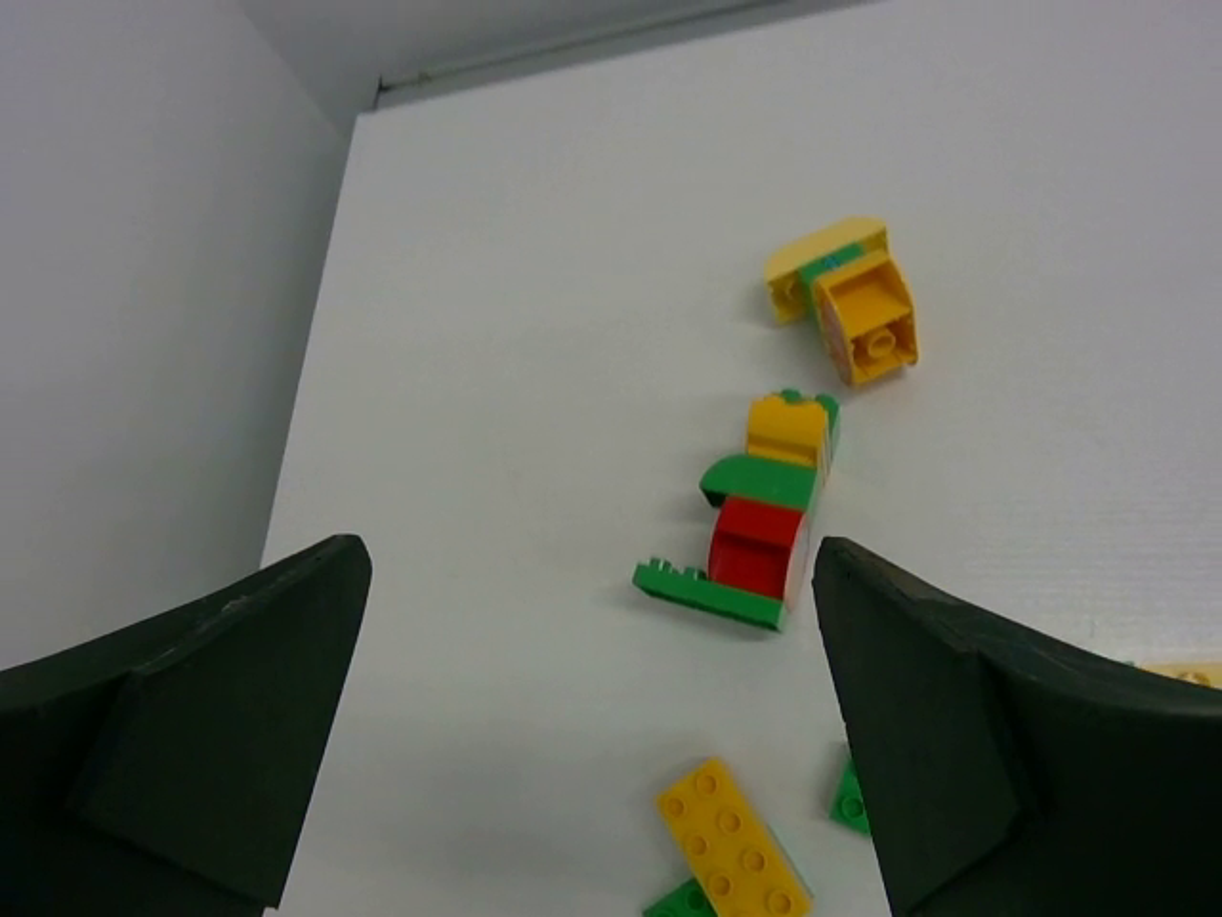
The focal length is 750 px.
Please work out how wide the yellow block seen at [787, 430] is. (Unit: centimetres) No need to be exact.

I'd say 3 centimeters.

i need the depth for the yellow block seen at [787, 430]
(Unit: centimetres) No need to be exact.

It's roughly 31 centimeters from the lens.

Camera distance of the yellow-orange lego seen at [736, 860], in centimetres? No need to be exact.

The depth is 28 centimeters.

